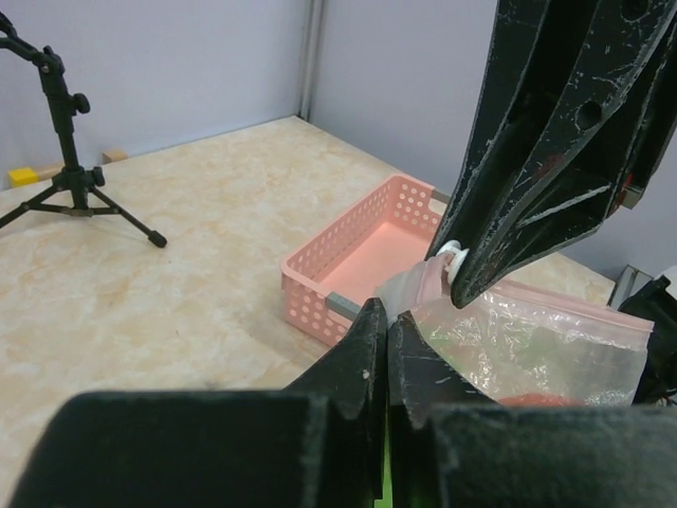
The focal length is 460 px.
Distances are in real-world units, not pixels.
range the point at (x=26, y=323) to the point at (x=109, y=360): 95 mm
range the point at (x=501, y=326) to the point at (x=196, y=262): 462 mm
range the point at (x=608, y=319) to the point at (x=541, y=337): 31 mm
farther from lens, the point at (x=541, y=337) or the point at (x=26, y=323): the point at (x=26, y=323)
